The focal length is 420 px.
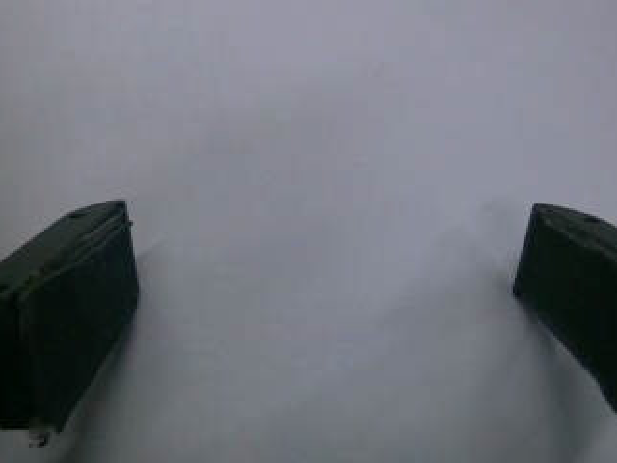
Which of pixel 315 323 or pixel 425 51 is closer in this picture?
pixel 315 323

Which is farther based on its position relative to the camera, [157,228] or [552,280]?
[157,228]

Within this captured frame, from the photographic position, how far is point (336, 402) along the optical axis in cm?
8.8

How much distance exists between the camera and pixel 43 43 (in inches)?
5.21

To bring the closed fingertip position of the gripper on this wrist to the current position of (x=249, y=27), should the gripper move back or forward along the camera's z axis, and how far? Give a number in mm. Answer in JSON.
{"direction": "forward", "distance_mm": 28}

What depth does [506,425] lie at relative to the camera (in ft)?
0.289

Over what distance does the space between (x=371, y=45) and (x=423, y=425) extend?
0.376ft

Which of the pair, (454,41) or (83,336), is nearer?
(83,336)

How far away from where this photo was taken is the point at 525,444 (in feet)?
0.283

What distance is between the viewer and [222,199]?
0.110 metres

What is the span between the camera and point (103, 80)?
0.126 metres

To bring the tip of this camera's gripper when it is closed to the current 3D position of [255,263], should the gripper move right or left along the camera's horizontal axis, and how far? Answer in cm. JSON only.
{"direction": "left", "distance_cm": 2.0}

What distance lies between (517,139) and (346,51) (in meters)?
0.060

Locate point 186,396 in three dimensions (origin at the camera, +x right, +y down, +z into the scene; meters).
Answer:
(-0.026, 0.035, 0.087)

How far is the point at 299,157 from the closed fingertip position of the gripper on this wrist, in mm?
25

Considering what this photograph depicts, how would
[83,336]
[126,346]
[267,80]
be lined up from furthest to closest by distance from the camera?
[267,80]
[126,346]
[83,336]

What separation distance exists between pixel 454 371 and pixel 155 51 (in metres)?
0.127

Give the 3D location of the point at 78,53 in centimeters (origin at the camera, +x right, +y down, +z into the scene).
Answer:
(-7.4, -5.7, 13.1)

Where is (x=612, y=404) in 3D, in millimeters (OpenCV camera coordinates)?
(51, 29, 70)

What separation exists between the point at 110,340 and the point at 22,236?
0.042 m

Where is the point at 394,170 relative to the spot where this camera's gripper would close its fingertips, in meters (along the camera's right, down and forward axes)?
(0.017, -0.019, 0.006)

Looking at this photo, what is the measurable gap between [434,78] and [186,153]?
0.081 meters

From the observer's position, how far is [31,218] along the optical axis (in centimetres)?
10.4

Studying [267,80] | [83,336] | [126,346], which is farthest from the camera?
[267,80]

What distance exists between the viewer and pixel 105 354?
0.078m

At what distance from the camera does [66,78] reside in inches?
4.96

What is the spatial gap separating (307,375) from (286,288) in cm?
2.1
